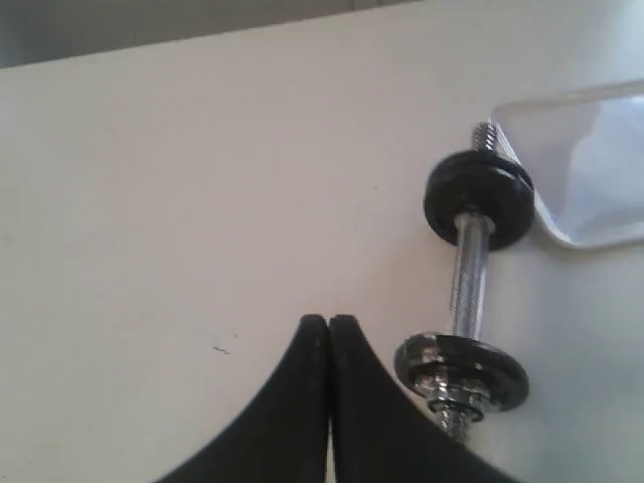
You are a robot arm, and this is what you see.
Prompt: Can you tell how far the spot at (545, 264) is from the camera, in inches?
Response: The camera is 17.6 in from the spot at (545, 264).

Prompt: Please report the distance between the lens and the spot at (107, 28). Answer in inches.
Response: I'd say 28.3 in.

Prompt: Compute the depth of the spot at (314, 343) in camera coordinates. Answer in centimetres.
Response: It's about 9.9 cm away.

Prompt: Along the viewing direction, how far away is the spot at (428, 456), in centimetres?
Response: It's 6.4 cm away.

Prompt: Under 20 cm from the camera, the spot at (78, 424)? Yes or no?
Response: no

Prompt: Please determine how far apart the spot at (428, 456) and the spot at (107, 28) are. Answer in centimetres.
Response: My estimate is 78.9 cm.

